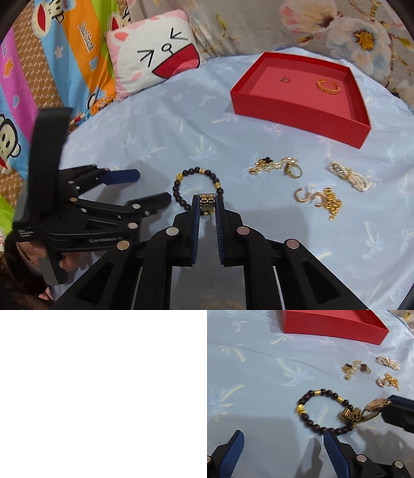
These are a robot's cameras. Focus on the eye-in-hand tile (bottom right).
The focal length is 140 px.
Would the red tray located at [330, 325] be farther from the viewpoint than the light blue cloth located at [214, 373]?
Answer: Yes
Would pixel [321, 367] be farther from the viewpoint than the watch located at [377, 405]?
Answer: Yes
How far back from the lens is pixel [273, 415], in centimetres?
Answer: 13.8 cm.
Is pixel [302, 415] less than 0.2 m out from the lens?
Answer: Yes
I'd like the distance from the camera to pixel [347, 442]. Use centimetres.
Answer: Roughly 14.1 cm from the viewpoint.
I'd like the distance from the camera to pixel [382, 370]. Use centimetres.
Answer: That's 24.2 cm.
